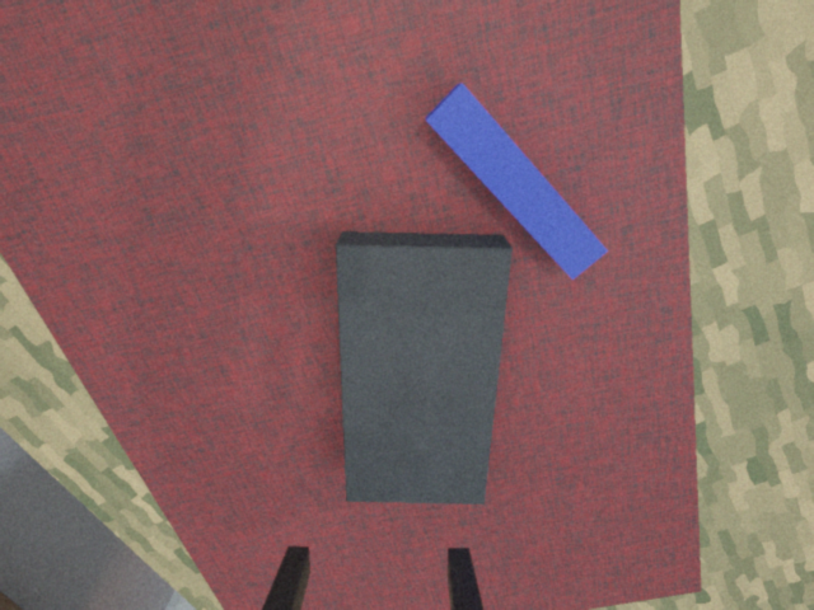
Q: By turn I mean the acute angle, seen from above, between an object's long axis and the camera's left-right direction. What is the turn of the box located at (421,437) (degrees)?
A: approx. 89 deg
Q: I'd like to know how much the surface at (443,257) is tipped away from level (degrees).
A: approx. 0 deg
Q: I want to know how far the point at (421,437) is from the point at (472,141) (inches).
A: approx. 6.7 inches
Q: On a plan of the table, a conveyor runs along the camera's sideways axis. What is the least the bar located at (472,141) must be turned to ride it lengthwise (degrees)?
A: approx. 45 deg
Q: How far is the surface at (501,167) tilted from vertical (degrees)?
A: approx. 90 deg
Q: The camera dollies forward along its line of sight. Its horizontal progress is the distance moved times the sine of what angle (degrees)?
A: approx. 24 deg
